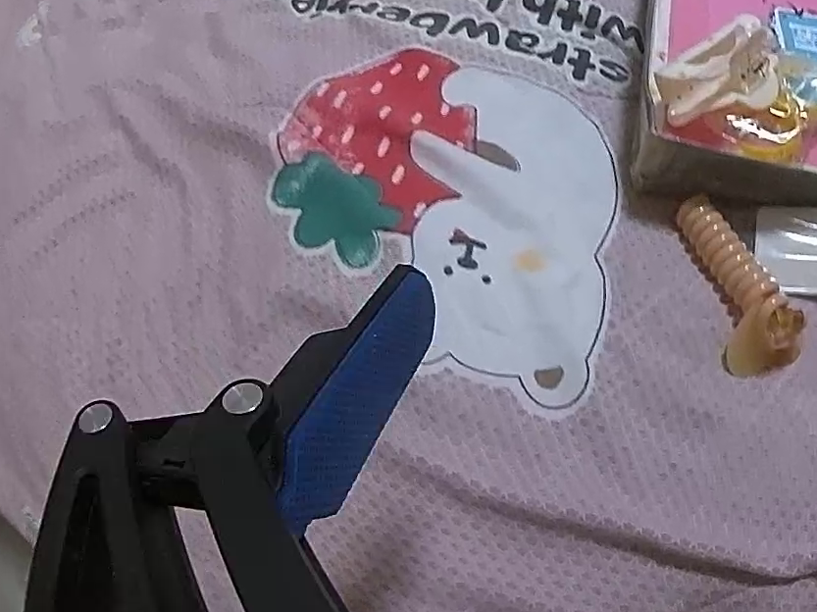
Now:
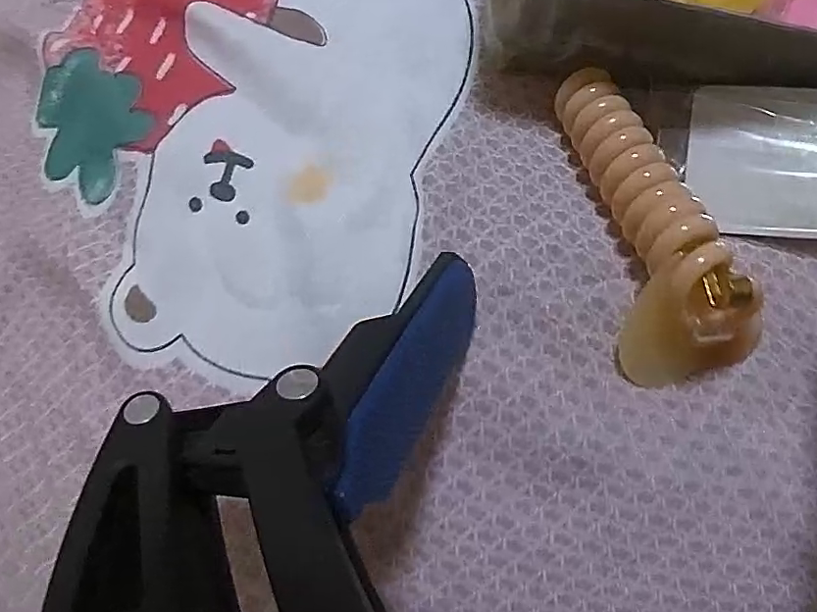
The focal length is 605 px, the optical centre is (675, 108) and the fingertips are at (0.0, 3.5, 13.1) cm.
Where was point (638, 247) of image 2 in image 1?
[735, 297]
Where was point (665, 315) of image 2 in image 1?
[753, 333]
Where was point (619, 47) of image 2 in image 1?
[716, 183]
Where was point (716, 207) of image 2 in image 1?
[776, 275]
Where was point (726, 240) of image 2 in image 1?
[783, 293]
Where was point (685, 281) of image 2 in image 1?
[766, 313]
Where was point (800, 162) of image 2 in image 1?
out of view
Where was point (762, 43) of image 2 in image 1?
[797, 181]
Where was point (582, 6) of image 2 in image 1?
[696, 160]
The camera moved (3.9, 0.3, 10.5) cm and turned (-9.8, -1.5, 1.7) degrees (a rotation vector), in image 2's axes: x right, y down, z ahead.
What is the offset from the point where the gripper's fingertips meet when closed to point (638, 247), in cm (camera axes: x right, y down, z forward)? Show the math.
Match in image 1: (735, 297)
Lens distortion: small
With the camera's turn undone = (735, 297) rotated by (9.8, 1.5, -1.7) degrees = (752, 187)
Parallax in x = 752 - 638 = 114 px
Pixels from centre = 752 - 675 = 77 px
Depth = (focal length · move right - pixels from centre · move ahead) / parallax = (605 · 3.9 - 77 · 10.5) / 114 = (2359.5 - 808.5) / 114 = 1551 / 114 = 13.6 cm
Right of the camera = (x - centre x) · depth / focal length = (638 - 675) · 13.6 / 605 = -0.8 cm
Down from the camera = (y - centre y) · depth / focal length = (247 - 108) · 13.6 / 605 = 3.1 cm
From the fingertips = (right, down, depth) - fingertips = (-0.8, 3.1, 13.6) - (0.0, 3.5, 13.1) = (-0.8, -0.4, 0.5) cm
Would the fingertips close on that exact spot? maybe
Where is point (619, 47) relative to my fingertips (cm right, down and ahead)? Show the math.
Match in image 1: (716, 183)
Lens distortion: small
With the camera's turn undone = (716, 183) rotated by (9.8, 1.5, -1.7) degrees = (732, 78)
Parallax in x = 732 - 619 = 113 px
Pixels from centre = 732 - 675 = 57 px
Depth = (focal length · move right - pixels from centre · move ahead) / parallax = (605 · 3.9 - 57 · 10.5) / 113 = (2359.5 - 598.5) / 113 = 1761 / 113 = 15.6 cm
Right of the camera = (x - centre x) · depth / focal length = (619 - 675) · 15.6 / 605 = -1.4 cm
Down from the camera = (y - centre y) · depth / focal length = (47 - 108) · 15.6 / 605 = -1.6 cm
From the fingertips = (right, down, depth) - fingertips = (-1.4, -1.6, 15.6) - (0.0, 3.5, 13.1) = (-1.4, -5.1, 2.5) cm
Would the fingertips close on that exact spot? no
